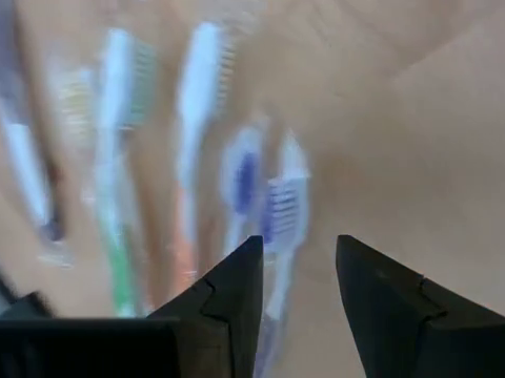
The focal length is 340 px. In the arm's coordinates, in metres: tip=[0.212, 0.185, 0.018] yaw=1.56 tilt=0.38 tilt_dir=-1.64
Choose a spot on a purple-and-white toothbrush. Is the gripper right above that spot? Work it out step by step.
Purple-and-white toothbrush: at (287, 215)
Spot straight below the gripper: (315, 220)
Offset right in the image ≈ -0.011 m
Offset up in the image ≈ 0.000 m
Image right, in the arm's axes = (cos(yaw), sin(yaw)) = (cos(1.56), sin(1.56)) = (0.011, 1.000)
Image up, in the arm's axes = (-sin(yaw), cos(yaw)) = (-1.000, 0.011)
Move = offset right × image right + offset up × image up = -0.011 × (0.011, 1.000) + 0.000 × (-1.000, 0.011) = (0.000, -0.011) m
New position = tip + move = (0.212, 0.185) + (0.000, -0.011) = (0.212, 0.174) m
Length of the move = √(0.000² + (-0.011)²) = 0.011 m
Lined up (within 0.02 m)? 0.011 < 0.02, so yes
